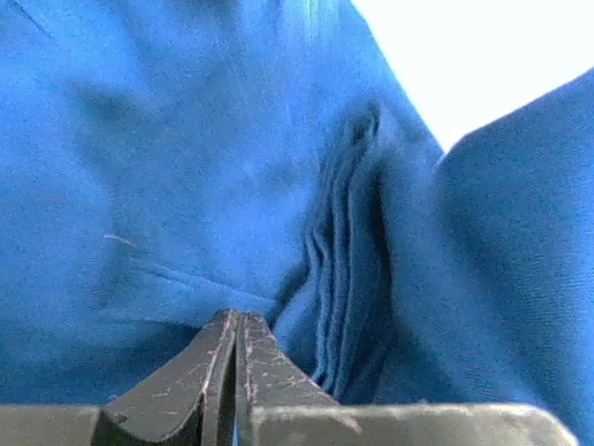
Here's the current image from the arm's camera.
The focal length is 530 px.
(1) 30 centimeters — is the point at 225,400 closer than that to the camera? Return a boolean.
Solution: True
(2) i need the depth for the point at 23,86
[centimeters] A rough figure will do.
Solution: Roughly 12 centimeters.
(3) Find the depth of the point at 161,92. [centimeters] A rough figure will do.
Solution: Depth: 14 centimeters.
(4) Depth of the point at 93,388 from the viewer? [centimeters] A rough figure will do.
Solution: It's 13 centimeters away.
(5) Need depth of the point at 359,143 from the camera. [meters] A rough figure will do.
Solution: The point at 359,143 sits about 0.20 meters away.
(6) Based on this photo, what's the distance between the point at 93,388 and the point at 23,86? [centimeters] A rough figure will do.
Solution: Roughly 8 centimeters in a straight line.
